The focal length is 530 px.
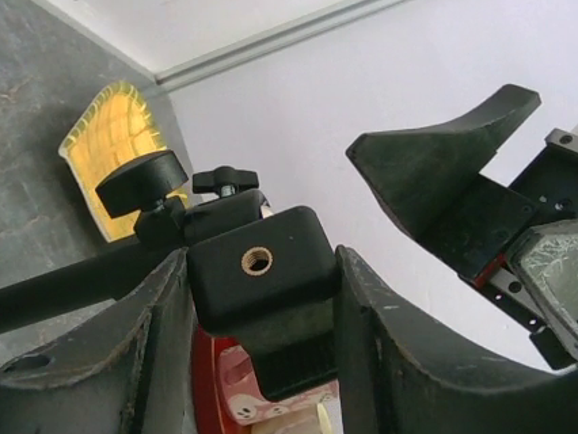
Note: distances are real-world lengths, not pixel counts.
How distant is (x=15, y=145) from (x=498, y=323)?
0.706 meters

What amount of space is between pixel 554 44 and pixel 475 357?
853 millimetres

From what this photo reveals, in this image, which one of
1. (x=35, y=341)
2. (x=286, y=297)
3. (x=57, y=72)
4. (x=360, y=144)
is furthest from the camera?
(x=57, y=72)

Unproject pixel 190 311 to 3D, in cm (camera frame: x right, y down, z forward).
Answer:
(-2.1, 2.0, 11.3)

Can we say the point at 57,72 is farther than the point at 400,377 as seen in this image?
Yes

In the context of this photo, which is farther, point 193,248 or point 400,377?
point 193,248

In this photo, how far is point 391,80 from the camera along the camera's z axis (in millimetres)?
819

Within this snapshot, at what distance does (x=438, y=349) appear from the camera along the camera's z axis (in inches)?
3.23

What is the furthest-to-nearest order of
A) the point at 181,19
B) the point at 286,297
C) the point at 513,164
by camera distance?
the point at 513,164
the point at 181,19
the point at 286,297

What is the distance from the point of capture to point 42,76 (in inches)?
16.84

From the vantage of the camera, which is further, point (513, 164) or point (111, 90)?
point (513, 164)

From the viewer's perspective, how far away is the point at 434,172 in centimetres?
26.4

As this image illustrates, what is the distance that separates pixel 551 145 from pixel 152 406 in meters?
0.261

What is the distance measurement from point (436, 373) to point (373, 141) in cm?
17.6

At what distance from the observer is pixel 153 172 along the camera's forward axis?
16.7cm

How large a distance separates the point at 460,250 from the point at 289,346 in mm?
129

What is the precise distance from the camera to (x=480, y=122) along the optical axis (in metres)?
0.269

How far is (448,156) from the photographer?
0.264m

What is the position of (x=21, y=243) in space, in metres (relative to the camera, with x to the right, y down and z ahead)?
(-0.170, 0.017, 0.332)

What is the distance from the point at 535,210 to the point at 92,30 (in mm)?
548

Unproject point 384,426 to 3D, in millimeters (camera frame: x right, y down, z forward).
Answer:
(12, 26, 68)

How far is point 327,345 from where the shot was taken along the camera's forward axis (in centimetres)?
17.8

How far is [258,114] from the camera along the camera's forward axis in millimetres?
838
